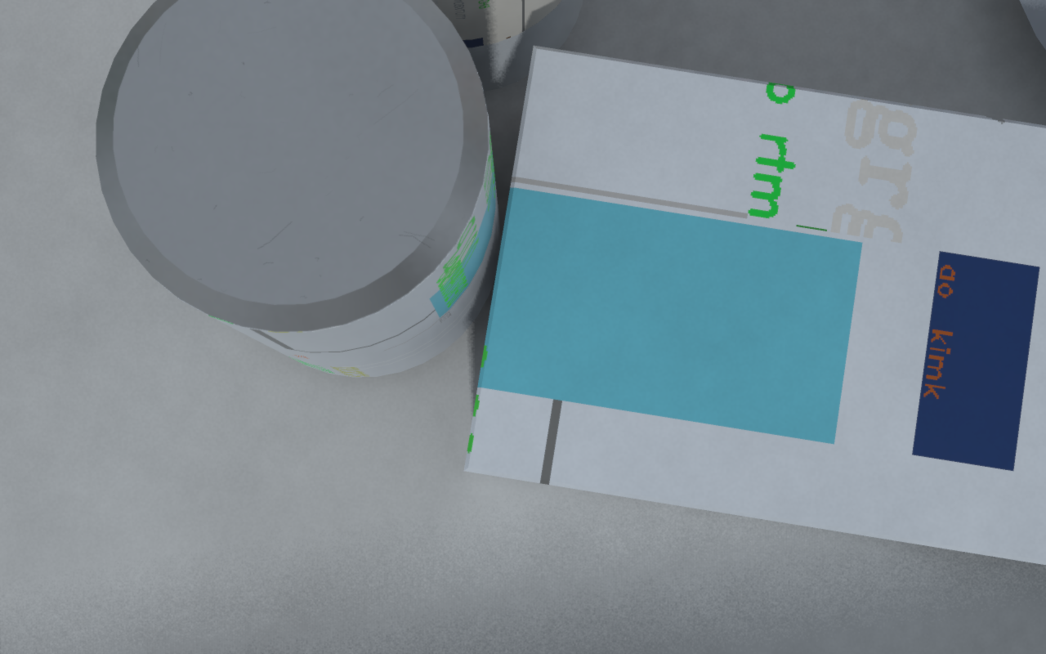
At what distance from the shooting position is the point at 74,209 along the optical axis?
1.232 ft

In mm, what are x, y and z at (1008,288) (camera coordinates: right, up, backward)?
(98, 8, -309)

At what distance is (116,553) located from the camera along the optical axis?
1.205 feet

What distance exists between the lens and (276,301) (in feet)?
0.821

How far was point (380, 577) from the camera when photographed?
0.367 meters

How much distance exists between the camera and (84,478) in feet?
1.211

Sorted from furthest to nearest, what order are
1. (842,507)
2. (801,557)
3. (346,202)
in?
(801,557) > (842,507) > (346,202)

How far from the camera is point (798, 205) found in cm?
31.1

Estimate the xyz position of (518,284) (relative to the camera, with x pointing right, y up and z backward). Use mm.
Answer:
(-1, 9, -309)

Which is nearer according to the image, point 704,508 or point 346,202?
point 346,202

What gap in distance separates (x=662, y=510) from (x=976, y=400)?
8.9 cm

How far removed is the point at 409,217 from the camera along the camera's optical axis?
0.252 meters

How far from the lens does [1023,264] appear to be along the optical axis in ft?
1.015

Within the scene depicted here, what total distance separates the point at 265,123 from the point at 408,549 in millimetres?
144

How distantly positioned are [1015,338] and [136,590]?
0.685ft

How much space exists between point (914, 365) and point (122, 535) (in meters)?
0.190

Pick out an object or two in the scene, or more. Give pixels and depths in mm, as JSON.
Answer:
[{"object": "can", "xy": [306, 173], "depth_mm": 252}]

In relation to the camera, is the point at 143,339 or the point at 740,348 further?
the point at 143,339
